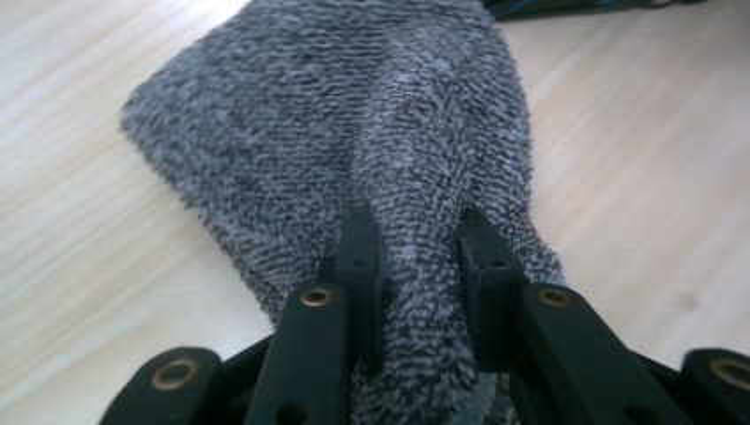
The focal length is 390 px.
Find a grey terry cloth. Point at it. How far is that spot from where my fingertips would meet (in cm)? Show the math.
Where the fingertips would meet: at (408, 238), depth ~ 11.4 cm
Grey terry cloth: at (340, 103), depth ~ 9.5 cm
Ahead = object depth - fingertip depth = 9.5 - 11.4 = -1.9 cm
Right of the fingertips ~ -1.8 cm
Down from the fingertips ~ -3.4 cm
Straight-line distance = sqrt(ahead**2 + right**2 + down**2) = sqrt((-1.9)**2 + (-1.8)**2 + (-3.4)**2) = 4.3 cm
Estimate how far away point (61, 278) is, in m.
0.123
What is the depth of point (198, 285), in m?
0.121
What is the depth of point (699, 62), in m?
0.145
